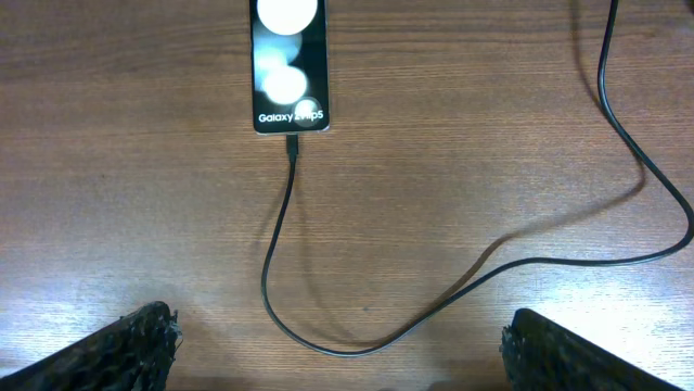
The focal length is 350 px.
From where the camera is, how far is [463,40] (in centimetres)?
31.6

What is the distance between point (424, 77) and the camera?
318 millimetres

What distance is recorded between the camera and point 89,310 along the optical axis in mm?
342

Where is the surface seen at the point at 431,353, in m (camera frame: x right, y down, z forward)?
(0.078, 0.142, 0.313)

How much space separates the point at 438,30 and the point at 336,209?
0.611 feet

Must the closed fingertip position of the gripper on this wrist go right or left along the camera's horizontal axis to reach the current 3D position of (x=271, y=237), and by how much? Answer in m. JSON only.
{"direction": "left", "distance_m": 0.067}

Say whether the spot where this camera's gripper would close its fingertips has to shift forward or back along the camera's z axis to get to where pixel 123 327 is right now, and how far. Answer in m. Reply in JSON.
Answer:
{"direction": "back", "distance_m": 0.019}

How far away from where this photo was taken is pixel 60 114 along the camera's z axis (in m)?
0.349

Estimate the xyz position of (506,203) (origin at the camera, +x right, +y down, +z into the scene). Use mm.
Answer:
(144, 8, 310)

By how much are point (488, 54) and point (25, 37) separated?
0.456 m

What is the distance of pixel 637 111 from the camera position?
11.87 inches

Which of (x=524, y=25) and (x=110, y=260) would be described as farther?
(x=110, y=260)

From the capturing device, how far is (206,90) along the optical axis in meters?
0.336

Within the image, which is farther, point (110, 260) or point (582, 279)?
point (110, 260)

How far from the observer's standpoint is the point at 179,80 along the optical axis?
1.113ft

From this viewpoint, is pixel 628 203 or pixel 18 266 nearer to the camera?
pixel 628 203

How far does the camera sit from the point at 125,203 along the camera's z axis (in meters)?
0.341

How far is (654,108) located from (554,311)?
7.67 inches

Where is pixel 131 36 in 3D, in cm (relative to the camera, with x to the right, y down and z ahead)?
(-21.0, -15.6, 34.5)

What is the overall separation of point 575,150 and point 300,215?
0.250m

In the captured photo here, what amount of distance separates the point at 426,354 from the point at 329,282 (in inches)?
4.24

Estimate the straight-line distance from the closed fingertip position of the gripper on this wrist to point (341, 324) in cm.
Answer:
24.1

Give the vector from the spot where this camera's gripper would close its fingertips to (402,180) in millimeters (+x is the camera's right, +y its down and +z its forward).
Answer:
(53, -47, 223)

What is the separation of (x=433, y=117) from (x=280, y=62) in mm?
150

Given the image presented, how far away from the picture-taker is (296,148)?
0.326m
